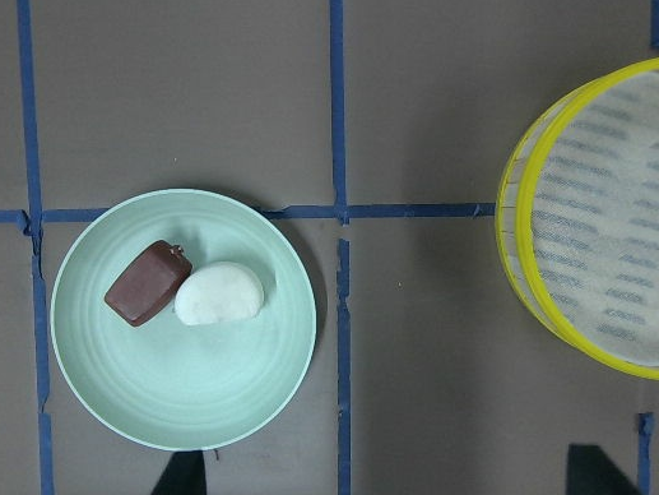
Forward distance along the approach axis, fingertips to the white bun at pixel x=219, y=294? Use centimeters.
Roughly 27.2 centimeters.

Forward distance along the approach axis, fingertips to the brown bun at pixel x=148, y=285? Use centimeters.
Roughly 27.0 centimeters.

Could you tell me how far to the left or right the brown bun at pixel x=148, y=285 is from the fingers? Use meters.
0.151 meters to the left.

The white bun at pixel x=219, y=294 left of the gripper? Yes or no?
Yes.

